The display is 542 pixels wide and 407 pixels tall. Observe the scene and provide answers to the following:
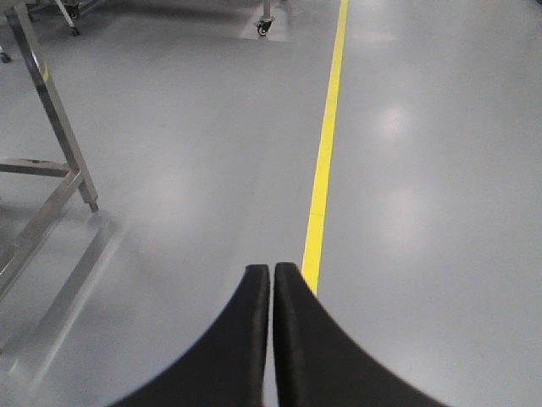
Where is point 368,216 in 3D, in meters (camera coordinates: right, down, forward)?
(0.355, 0.098, 1.513)

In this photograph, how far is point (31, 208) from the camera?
1.408 meters

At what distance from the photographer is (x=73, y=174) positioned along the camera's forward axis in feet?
4.569

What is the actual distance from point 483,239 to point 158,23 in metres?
2.481

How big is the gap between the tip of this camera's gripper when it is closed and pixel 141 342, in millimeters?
1033

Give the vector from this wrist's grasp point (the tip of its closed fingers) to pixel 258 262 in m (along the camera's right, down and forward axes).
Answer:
(-0.034, 0.183, 1.098)

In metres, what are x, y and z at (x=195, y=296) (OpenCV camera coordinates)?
(-0.202, 0.287, 1.125)

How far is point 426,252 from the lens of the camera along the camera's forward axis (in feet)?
4.562

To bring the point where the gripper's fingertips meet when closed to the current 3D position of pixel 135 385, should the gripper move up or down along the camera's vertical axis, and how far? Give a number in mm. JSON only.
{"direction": "down", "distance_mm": 422}

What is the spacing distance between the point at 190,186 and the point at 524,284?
3.873 ft

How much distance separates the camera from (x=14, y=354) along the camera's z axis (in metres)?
1.137

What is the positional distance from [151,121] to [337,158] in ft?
2.936

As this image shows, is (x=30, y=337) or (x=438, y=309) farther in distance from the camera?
(x=438, y=309)

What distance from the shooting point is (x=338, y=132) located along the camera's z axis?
1914 mm

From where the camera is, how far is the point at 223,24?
290.7 cm

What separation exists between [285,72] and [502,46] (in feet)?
4.553

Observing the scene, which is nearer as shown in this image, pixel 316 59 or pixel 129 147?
pixel 129 147

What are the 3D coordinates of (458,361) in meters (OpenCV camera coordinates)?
(0.496, 0.455, 1.115)

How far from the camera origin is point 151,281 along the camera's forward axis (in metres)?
1.164

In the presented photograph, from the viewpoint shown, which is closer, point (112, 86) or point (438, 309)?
point (438, 309)

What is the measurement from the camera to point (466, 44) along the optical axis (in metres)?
2.621

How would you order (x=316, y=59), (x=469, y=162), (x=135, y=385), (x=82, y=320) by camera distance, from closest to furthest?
(x=135, y=385) → (x=82, y=320) → (x=469, y=162) → (x=316, y=59)

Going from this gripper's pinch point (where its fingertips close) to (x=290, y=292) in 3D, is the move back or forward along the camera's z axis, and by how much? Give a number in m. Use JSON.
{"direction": "back", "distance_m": 0.023}

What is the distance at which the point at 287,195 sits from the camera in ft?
5.238

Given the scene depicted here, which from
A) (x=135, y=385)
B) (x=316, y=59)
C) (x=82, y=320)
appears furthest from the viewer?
(x=316, y=59)

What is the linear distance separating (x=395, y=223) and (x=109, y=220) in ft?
3.182

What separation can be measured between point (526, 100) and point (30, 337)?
230.3cm
